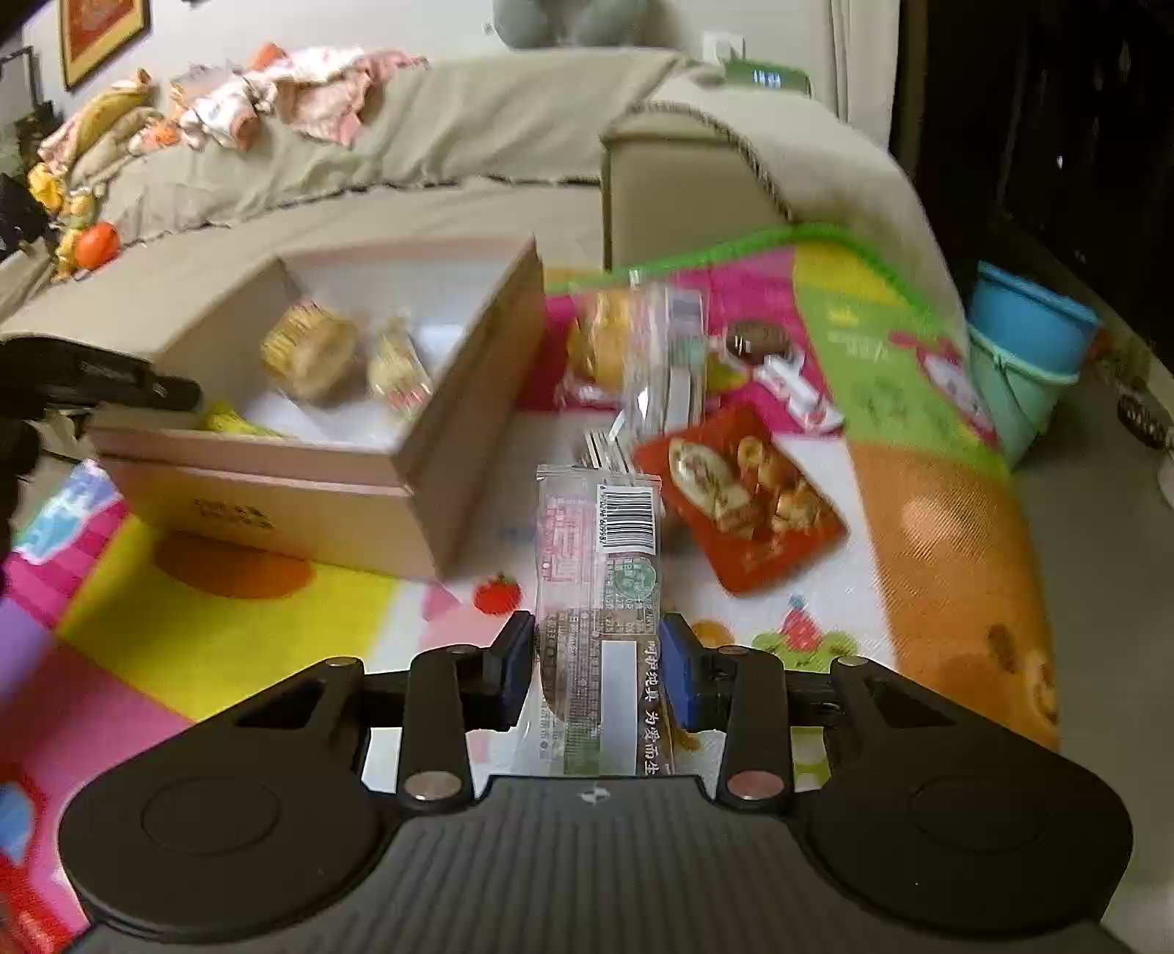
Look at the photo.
> If a sorter got both items wrong, which would it have put in the 'large' bin: the red snack bag @ (756, 514) or the barcode @ (625, 508)?
the barcode
> Is it a mistake to try to cover the barcode @ (625, 508) with a cloth cut exactly to the outline of the box @ (381, 498)?
no
> If the image were rotated by two quarter turns, would the box @ (381, 498) sit on the left or right?
right
